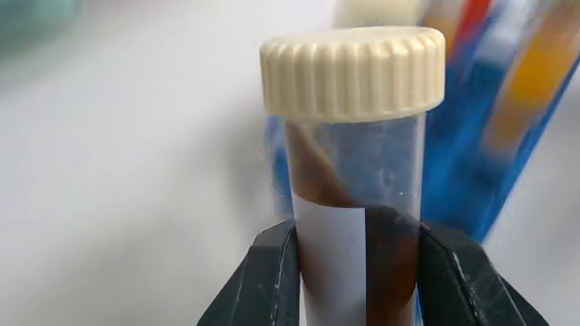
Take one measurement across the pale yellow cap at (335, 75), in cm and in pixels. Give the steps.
True size ≈ 3.4 cm
Edges: (263, 80), (444, 69)
Size in the image = √((444 - 263)² + (80 - 69)²) = 181 px
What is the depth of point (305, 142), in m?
0.075
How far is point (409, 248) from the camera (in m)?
0.083
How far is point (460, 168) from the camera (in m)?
0.204
